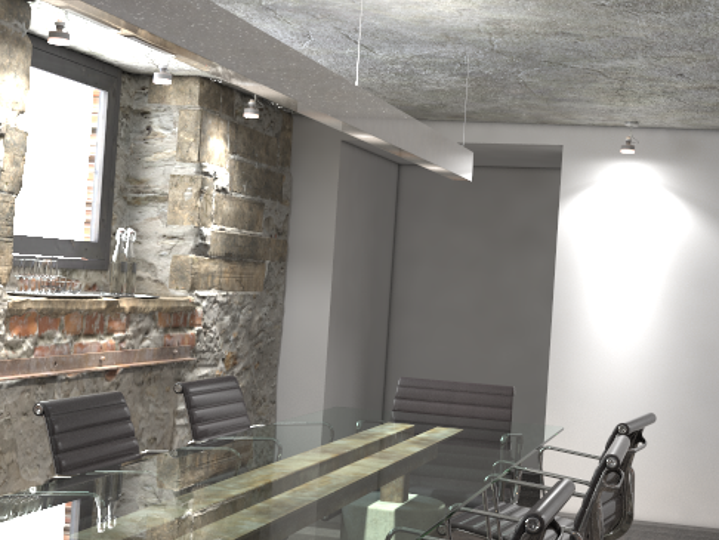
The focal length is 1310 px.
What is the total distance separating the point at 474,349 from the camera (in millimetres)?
8762

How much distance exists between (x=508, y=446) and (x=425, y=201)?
473 cm

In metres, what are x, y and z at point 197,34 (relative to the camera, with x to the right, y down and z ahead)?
(-0.30, -0.44, 2.49)

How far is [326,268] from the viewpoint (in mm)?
7627

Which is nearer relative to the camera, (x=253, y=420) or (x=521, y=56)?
(x=521, y=56)

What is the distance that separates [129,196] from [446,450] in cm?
295

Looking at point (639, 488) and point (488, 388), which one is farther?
point (639, 488)

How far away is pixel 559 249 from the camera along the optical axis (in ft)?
23.8

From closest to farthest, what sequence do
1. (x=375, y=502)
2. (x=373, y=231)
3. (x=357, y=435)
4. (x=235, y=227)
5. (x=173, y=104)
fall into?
(x=375, y=502)
(x=357, y=435)
(x=173, y=104)
(x=235, y=227)
(x=373, y=231)

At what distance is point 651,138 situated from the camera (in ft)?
23.4

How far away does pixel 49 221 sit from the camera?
583cm

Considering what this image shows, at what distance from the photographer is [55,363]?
5106 millimetres

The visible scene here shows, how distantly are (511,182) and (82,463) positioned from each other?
18.0 feet

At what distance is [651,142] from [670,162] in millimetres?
149

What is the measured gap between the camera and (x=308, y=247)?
7.66 meters

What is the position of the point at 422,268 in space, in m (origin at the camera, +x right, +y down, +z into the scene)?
(0.43, -0.01, 8.87)

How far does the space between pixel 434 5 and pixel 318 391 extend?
3.65 metres

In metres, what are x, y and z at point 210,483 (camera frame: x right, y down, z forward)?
(-0.36, 0.51, 3.18)

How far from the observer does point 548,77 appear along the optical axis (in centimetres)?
569

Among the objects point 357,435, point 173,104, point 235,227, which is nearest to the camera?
point 357,435

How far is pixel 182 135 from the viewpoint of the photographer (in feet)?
21.0

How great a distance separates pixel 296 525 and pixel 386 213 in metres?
6.08
